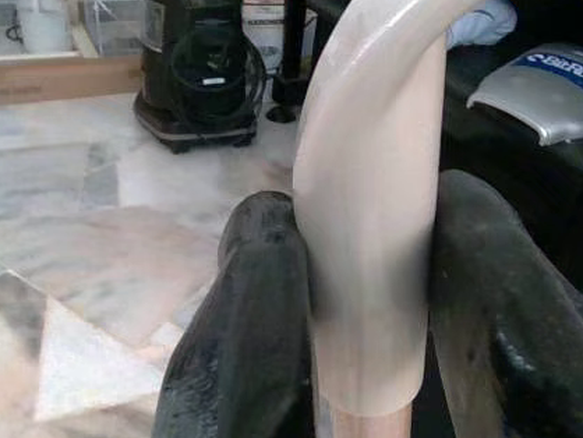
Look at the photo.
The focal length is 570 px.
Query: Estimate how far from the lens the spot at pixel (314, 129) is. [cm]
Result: 7.4 centimetres
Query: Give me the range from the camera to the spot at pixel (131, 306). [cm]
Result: 104.7 centimetres
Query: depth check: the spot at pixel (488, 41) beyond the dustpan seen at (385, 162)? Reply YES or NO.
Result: YES
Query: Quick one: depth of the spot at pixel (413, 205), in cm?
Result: 7.8 centimetres
